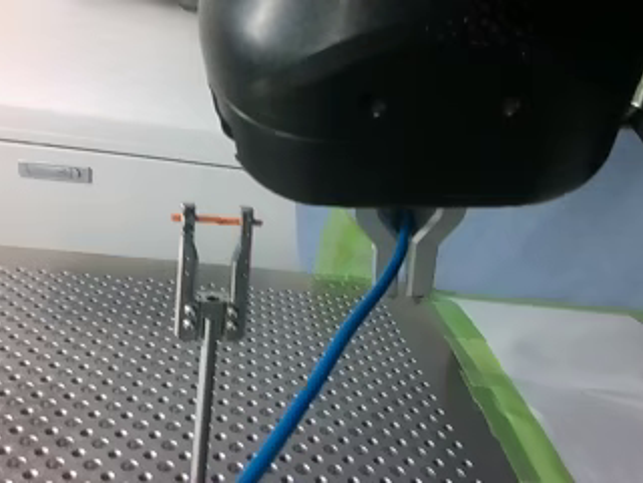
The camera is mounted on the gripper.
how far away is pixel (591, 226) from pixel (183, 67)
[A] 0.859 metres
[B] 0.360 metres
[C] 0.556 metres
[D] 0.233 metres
[A] 0.859 metres
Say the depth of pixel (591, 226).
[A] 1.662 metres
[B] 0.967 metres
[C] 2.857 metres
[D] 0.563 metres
[B] 0.967 metres
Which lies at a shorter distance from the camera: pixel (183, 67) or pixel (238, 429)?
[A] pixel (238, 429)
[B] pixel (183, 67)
[A] pixel (238, 429)
